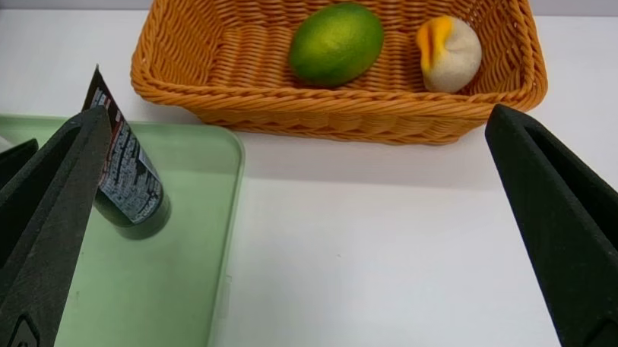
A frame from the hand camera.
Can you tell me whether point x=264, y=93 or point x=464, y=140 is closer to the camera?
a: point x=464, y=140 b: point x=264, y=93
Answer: b
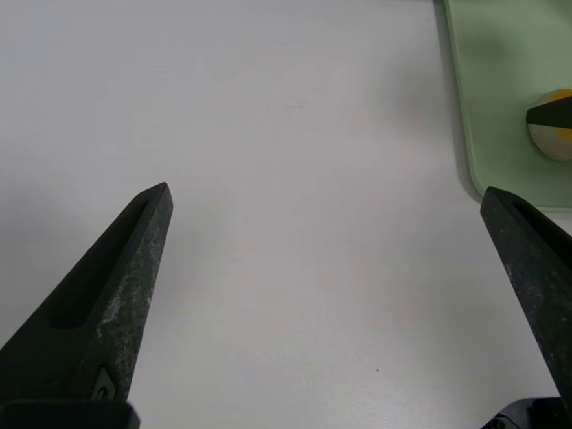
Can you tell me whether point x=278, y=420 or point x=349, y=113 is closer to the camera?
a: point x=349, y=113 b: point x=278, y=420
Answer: b
